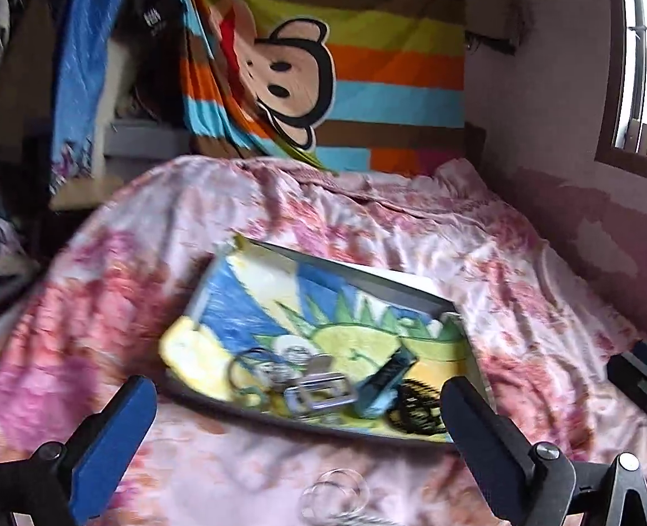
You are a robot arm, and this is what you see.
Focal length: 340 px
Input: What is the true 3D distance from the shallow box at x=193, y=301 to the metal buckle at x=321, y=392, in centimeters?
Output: 15.9 cm
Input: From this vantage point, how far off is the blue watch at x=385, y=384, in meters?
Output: 0.305 m
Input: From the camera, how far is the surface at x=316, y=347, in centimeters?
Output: 38.0 cm
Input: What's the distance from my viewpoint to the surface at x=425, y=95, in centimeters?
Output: 155.8 cm
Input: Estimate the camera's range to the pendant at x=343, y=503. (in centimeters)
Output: 23.6 cm
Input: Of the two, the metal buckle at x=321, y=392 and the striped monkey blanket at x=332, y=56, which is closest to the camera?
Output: The metal buckle
